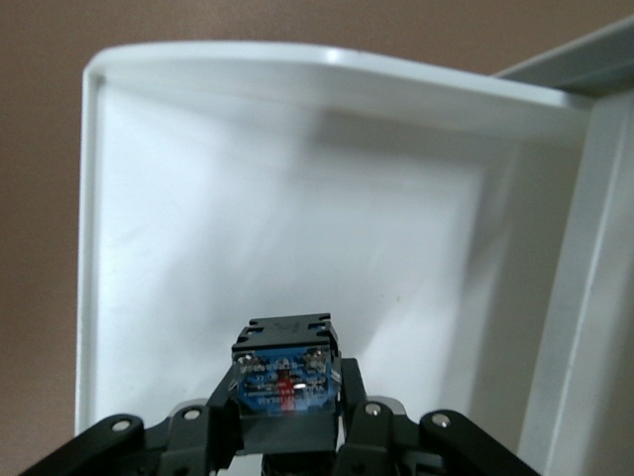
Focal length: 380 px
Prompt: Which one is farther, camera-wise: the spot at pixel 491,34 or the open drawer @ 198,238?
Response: the spot at pixel 491,34

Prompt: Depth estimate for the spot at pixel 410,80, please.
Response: Roughly 0.120 meters from the viewpoint.

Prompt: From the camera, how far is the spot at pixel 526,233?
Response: The camera is 0.200 meters from the spot at pixel 526,233.

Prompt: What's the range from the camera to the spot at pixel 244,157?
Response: I'd estimate 0.200 meters.

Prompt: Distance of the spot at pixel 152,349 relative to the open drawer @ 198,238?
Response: Looks like 0.069 meters.

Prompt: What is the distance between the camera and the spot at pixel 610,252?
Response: About 0.119 meters.

